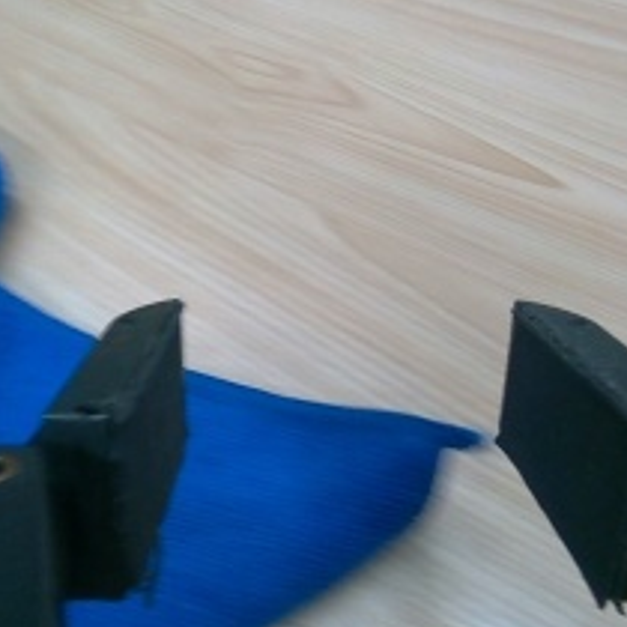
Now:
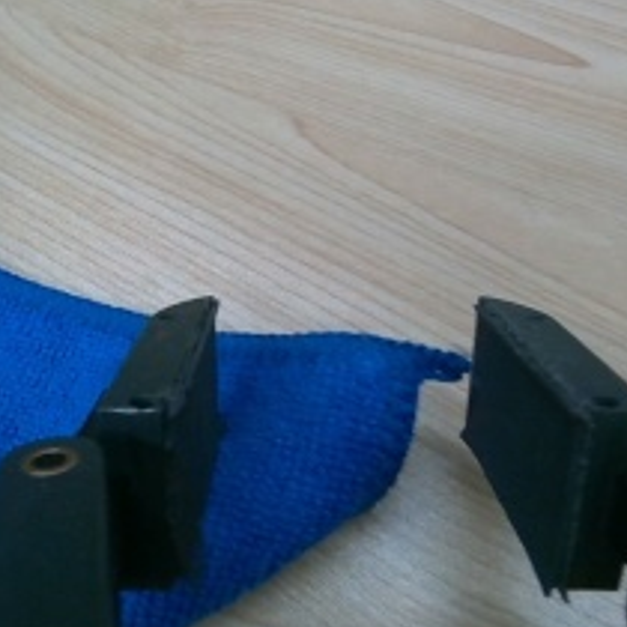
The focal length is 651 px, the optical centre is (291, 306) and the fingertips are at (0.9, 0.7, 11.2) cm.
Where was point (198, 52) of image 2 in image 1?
[245, 150]
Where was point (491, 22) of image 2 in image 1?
[487, 144]
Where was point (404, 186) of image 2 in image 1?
[416, 279]
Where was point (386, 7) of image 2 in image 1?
[401, 123]
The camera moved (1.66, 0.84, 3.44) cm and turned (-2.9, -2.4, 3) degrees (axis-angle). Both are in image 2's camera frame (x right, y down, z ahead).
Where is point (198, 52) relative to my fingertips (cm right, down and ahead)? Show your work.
Same point in image 1: (245, 150)
Lens distortion: small
With the camera's turn undone = (245, 150) rotated by (2.9, 2.4, -3) degrees = (263, 117)
Parallax in x = 263 - 198 = 65 px
Pixels from centre = 263 - 291 = -28 px
Depth = (focal length × move right - pixels from centre × move ahead) / parallax = (651 × 1.66 - (-28) × 3.44) / 65 = (1080.66 - (-96.32)) / 65 = 1176.98 / 65 = 18.1 cm
Right of the camera = (x - centre x) × depth / focal length = (198 - 291) × 18.1 / 651 = -2.6 cm
Down from the camera = (y - centre y) × depth / focal length = (52 - 306) × 18.1 / 651 = -7.1 cm
Offset = (right, down, depth) - fingertips = (-2.6, -7.1, 18.1) - (0.9, 0.7, 11.2) = (-3.5, -7.8, 6.9) cm
Between the fingers? no
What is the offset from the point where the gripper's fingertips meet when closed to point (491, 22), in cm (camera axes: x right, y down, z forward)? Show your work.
Same point in image 1: (487, 144)
Lens distortion: small
With the camera's turn undone = (487, 144) rotated by (2.9, 2.4, -3) degrees = (510, 95)
Parallax in y = 95 - 22 = 73 px
Pixels from centre = 95 - 306 = -211 px
Depth = (focal length × move down - pixels from centre × move ahead) / parallax = (651 × 0.84 - (-211) × 3.44) / 73 = (546.84 - (-725.84)) / 73 = 1272.68 / 73 = 17.4 cm
Right of the camera = (x - centre x) × depth / focal length = (491 - 291) × 17.4 / 651 = 5.3 cm
Down from the camera = (y - centre y) × depth / focal length = (22 - 306) × 17.4 / 651 = -7.6 cm
Offset = (right, down, depth) - fingertips = (5.3, -7.6, 17.4) - (0.9, 0.7, 11.2) = (4.4, -8.3, 6.2) cm
Between the fingers? no
